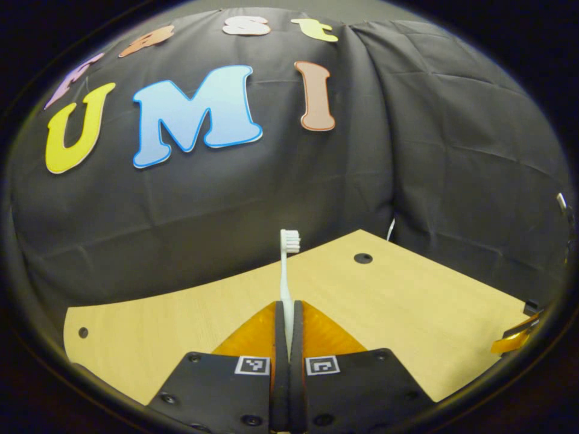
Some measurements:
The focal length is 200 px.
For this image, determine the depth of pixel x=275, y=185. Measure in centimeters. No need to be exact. 59 cm.
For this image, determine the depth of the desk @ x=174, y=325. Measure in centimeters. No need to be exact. 30 cm.
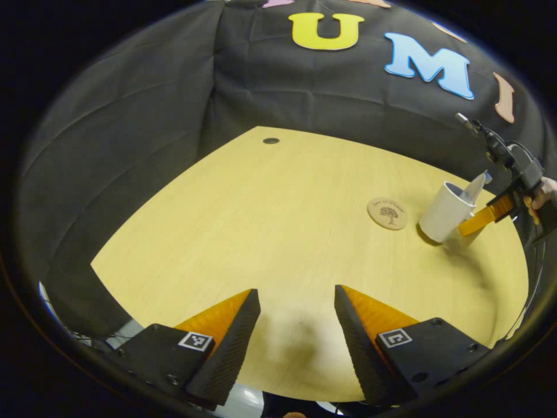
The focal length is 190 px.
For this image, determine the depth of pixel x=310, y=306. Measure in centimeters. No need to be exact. 24 cm.
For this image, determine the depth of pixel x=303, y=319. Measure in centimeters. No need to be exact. 22 cm.
